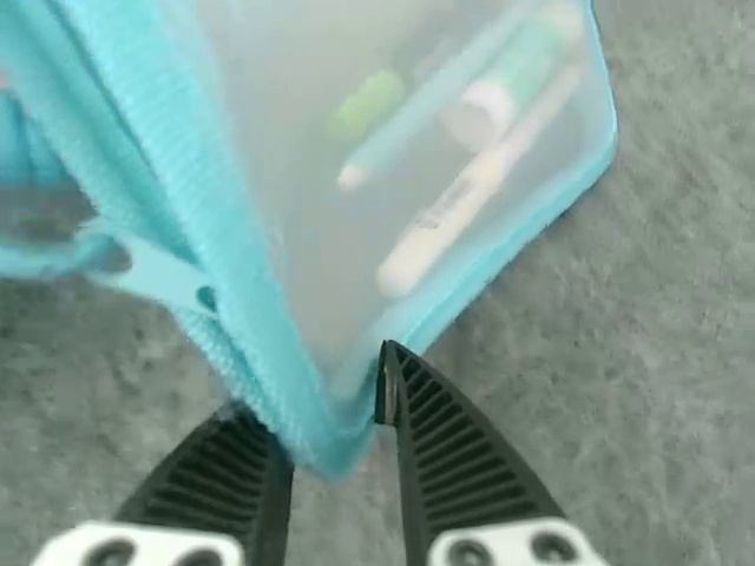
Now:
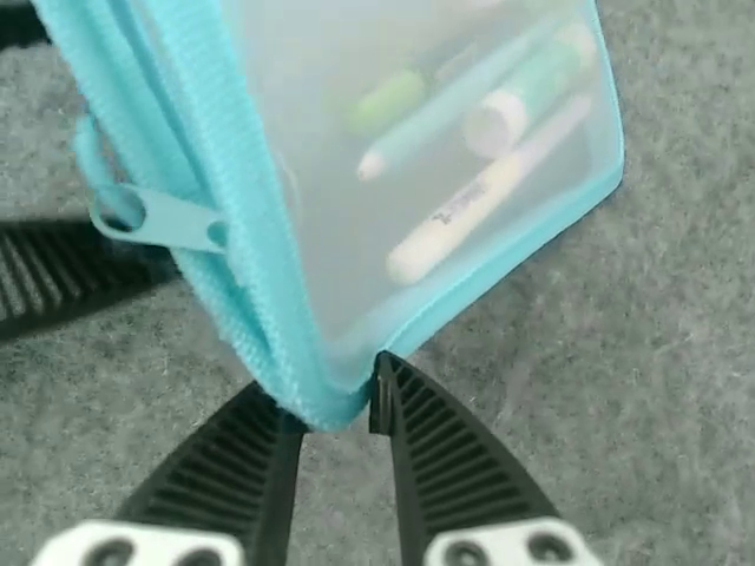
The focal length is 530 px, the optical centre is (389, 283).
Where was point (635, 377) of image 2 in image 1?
[591, 413]
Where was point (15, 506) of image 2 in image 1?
out of view
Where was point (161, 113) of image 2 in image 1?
moved
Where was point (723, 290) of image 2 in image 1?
[676, 312]
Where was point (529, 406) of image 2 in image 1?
hidden
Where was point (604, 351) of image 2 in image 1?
[556, 386]
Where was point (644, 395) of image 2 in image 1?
[603, 432]
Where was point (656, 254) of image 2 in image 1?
[602, 277]
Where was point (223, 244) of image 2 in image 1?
moved
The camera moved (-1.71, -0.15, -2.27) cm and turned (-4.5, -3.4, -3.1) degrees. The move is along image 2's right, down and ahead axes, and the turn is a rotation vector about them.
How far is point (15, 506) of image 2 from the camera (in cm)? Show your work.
Match in image 1: out of view, so can't triangulate
Depth by eye: about 20.7 cm
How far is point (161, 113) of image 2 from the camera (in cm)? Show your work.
Match in image 1: it moved, so can't triangulate
Depth by eye: about 7.9 cm
